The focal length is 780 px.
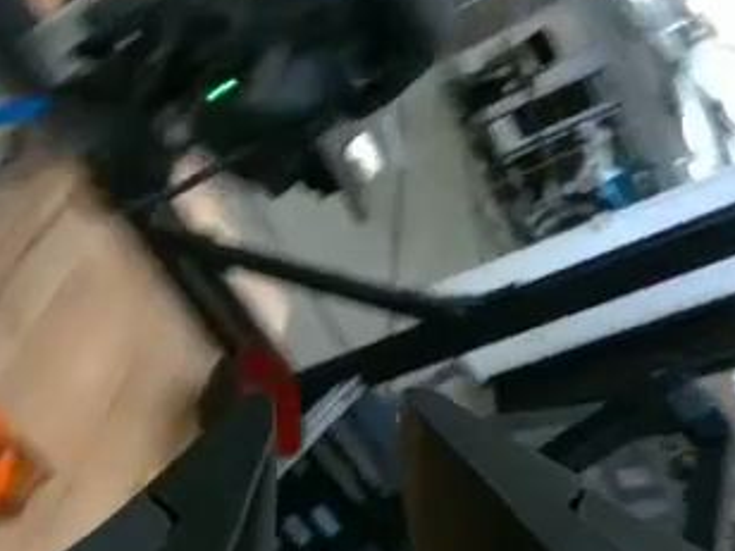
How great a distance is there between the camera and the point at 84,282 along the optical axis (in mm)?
619

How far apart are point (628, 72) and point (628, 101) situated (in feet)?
0.529

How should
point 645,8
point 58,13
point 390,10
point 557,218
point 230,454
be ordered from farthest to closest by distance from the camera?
point 557,218
point 645,8
point 58,13
point 390,10
point 230,454

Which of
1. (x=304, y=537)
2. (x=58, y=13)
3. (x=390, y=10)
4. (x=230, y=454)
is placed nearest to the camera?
(x=230, y=454)

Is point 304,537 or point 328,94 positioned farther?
point 304,537

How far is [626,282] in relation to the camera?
0.708 m

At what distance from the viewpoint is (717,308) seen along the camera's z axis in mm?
4507

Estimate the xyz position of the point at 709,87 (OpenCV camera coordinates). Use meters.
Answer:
(1.879, -1.048, 4.571)

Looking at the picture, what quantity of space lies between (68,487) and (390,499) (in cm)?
52.6

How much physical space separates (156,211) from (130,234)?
0.035 metres

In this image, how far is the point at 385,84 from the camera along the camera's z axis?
0.473 metres

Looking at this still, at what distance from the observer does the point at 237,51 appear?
470 millimetres

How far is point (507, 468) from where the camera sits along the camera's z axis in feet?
0.269

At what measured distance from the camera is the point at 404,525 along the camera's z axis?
954 mm

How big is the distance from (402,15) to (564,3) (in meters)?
4.548

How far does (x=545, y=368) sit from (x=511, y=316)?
4.037m

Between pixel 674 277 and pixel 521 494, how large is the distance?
0.681m

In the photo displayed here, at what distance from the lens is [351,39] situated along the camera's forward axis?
17.79 inches

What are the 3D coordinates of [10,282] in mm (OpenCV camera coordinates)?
(-262, 5, 538)

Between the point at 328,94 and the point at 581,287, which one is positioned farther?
the point at 581,287

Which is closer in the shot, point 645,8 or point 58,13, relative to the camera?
point 58,13

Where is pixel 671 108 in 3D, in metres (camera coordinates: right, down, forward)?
(1.708, -0.950, 4.656)

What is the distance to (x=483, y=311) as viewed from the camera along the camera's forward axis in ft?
2.445
